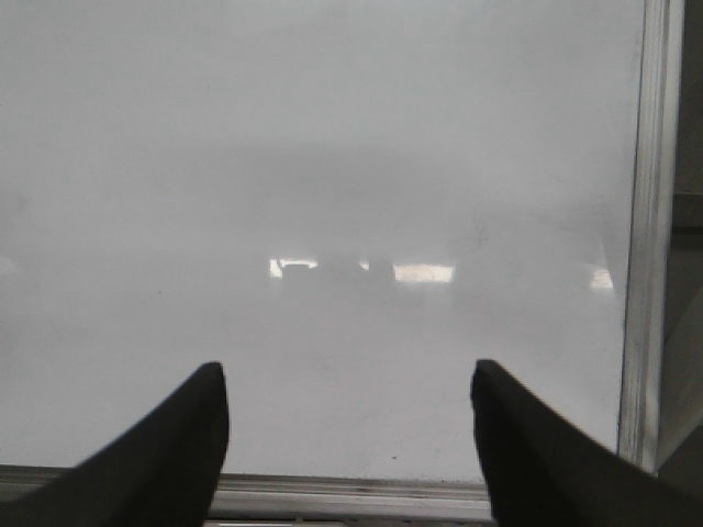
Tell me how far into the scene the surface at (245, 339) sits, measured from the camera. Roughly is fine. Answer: 0.28 m
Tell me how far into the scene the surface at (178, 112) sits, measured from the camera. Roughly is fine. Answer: 0.27 m
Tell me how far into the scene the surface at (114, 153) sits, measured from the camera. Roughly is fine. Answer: 0.27 m
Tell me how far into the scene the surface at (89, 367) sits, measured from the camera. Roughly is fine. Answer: 0.27 m
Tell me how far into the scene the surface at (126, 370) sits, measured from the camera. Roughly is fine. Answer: 0.27 m
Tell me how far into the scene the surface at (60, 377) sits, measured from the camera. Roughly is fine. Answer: 0.27 m
